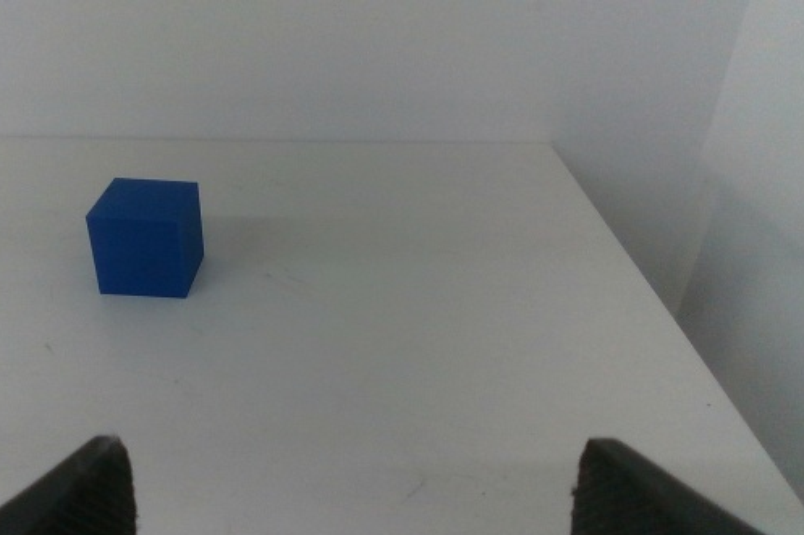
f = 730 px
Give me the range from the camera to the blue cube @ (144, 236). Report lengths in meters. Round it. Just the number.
0.41

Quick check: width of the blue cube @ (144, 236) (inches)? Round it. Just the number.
3

